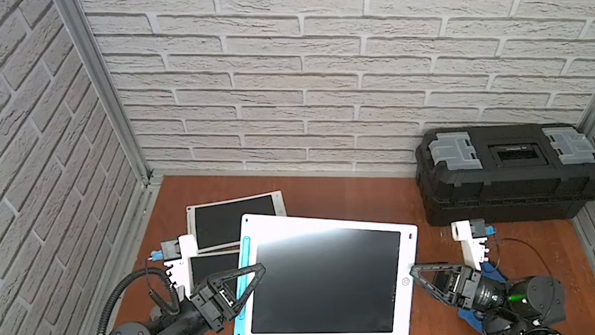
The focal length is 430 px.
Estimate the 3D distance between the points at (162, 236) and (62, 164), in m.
0.288
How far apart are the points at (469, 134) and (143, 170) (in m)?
0.892
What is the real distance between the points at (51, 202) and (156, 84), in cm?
37.6
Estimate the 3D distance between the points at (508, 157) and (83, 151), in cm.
97.8
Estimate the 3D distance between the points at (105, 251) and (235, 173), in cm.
39.5
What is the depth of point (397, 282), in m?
0.710
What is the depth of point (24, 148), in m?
0.778
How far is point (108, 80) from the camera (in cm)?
101.9
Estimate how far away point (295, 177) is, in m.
1.257
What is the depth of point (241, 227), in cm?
63.7
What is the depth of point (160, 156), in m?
1.222
